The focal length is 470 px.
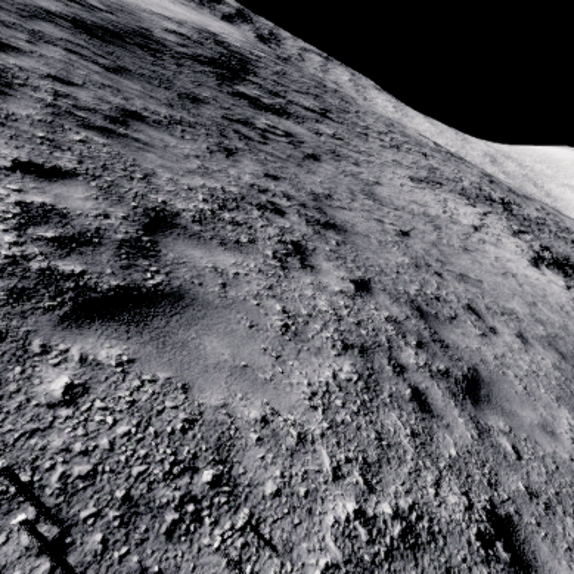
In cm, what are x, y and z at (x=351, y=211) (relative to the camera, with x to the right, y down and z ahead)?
(157, -184, 1101)

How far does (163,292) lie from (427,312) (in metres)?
4.72

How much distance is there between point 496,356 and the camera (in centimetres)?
719

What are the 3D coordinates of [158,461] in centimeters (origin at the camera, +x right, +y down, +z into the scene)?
(-61, 81, 246)

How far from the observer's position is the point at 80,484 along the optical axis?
7.09ft

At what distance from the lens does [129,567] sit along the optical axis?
2.01 meters

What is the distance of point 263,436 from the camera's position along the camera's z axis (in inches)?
118

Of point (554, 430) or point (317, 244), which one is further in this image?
point (317, 244)

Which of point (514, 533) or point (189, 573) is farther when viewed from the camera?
point (514, 533)

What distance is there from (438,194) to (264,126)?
1107 centimetres

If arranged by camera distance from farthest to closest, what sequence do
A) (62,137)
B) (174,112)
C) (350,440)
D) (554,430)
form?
1. (174,112)
2. (554,430)
3. (62,137)
4. (350,440)

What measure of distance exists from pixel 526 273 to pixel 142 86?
13.5 meters

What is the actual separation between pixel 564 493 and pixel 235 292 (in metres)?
3.57

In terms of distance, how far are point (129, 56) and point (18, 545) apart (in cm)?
1358

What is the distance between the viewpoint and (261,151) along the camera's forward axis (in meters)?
11.6

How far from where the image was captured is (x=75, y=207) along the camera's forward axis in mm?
4158

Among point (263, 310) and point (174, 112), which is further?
point (174, 112)

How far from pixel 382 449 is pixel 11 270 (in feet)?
9.02

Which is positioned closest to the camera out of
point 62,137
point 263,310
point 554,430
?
point 263,310

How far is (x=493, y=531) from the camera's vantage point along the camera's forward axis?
3449 mm

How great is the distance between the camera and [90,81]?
27.9ft

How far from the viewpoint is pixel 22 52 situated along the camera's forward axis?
7667mm

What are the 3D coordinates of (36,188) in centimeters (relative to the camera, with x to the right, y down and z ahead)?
(-211, -87, 407)
